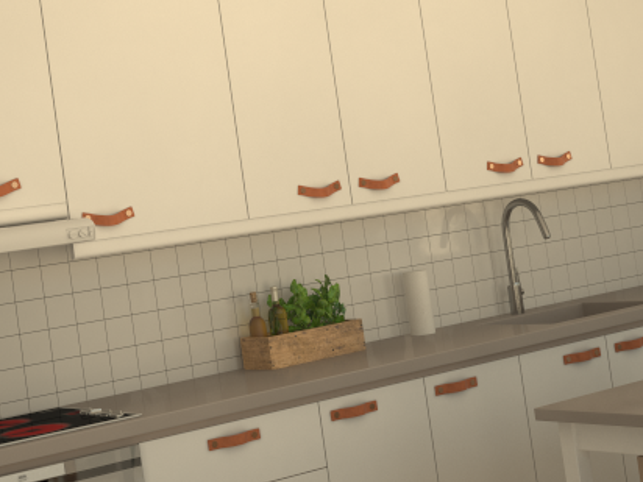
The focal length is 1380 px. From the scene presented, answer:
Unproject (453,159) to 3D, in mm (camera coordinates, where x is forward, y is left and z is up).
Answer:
(4705, -441, 275)

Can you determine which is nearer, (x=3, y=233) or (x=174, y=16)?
(x=3, y=233)

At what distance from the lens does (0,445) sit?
345 centimetres

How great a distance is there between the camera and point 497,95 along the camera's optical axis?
485 centimetres

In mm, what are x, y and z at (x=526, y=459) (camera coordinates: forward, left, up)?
(4504, -645, -690)

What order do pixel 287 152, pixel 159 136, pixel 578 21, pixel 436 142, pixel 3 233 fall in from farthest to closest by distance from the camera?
pixel 578 21 → pixel 436 142 → pixel 287 152 → pixel 159 136 → pixel 3 233

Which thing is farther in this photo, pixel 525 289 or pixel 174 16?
pixel 525 289

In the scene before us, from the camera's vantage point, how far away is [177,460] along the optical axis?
12.3 ft

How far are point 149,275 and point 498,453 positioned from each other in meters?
1.23

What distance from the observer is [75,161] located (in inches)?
152

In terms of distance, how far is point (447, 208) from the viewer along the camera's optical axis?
512cm

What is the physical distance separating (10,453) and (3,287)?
0.77 meters

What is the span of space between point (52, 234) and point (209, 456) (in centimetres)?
75

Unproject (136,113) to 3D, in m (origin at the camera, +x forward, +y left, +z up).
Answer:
(3.99, 0.54, 0.37)

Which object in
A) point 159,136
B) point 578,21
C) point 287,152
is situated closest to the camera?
point 159,136

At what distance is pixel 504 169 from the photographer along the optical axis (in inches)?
190

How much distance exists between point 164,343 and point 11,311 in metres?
0.53

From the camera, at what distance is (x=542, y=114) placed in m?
4.97

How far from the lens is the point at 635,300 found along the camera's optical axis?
5.11 meters

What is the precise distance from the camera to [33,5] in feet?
12.5

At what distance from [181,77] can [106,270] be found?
66cm

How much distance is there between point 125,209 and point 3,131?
0.43 meters

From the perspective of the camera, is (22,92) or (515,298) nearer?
(22,92)
